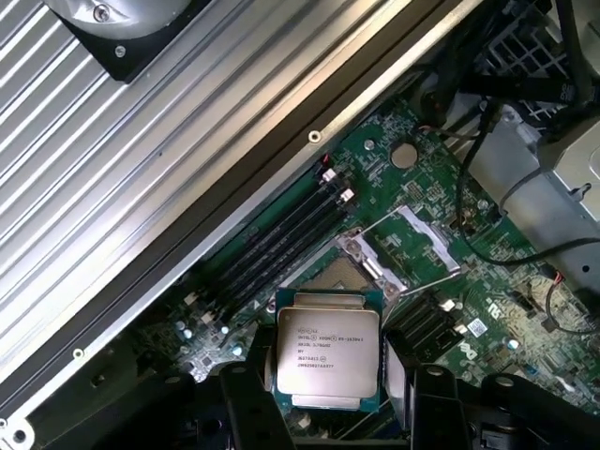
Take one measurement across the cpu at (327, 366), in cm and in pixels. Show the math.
Physical span ≈ 4.3 cm
Edge pixels: (326, 408), (330, 291)
Apparent span = √((330 − 326)² + (408 − 291)²) = 117 px
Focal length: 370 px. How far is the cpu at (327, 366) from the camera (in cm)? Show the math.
Depth = focal length × physical span / apparent span = 370 × 4.3 / 117 = 13.6 cm
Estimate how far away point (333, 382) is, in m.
0.136
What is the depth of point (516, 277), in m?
0.296
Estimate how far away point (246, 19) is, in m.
0.317
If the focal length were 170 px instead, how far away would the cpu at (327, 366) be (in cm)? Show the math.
Depth = focal length × physical span / apparent span = 170 × 4.3 / 117 = 6.2 cm
